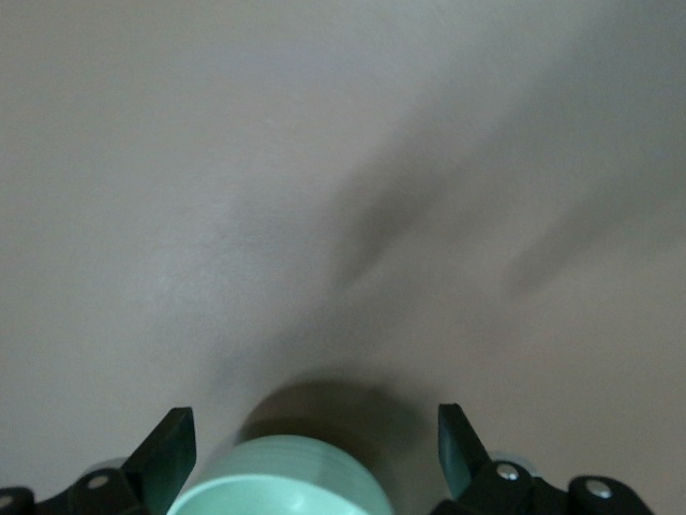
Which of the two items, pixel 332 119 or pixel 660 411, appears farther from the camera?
pixel 660 411

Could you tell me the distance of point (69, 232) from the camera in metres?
0.23

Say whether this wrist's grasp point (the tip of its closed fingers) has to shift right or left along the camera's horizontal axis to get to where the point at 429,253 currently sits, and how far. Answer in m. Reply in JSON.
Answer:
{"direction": "right", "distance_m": 0.053}

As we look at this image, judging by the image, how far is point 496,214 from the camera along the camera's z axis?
0.20 metres

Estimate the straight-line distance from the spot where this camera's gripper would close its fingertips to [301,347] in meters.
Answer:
0.07

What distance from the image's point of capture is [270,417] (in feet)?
0.84

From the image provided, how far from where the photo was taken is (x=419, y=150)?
19.0 centimetres

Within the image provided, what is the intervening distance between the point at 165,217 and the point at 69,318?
0.318 ft

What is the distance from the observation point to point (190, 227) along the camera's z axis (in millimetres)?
217

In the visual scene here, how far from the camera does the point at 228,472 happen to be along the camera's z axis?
202 mm

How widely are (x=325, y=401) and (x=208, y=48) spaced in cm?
19.7

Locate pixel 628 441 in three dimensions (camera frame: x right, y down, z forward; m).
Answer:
(0.160, 0.103, 0.232)

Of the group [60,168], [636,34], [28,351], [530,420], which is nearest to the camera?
[636,34]

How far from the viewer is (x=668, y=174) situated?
0.595 ft

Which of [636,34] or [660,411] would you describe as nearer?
[636,34]

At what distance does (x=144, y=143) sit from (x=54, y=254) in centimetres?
9.0

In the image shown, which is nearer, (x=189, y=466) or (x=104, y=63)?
(x=189, y=466)

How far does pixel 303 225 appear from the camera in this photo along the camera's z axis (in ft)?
0.69

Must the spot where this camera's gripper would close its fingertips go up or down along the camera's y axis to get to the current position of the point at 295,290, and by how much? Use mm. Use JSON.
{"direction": "up", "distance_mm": 43}

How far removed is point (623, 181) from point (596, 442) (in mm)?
150

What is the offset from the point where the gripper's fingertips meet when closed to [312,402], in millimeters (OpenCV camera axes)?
(-9, 27, 86)

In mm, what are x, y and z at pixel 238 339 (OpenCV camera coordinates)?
(-62, 46, 239)

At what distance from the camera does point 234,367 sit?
24.7 centimetres

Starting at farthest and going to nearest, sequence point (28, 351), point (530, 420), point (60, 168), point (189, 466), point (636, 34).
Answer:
point (28, 351) > point (530, 420) > point (60, 168) > point (636, 34) > point (189, 466)

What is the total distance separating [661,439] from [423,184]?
19.7cm

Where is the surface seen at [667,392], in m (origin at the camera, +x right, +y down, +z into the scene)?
(0.171, 0.071, 0.219)
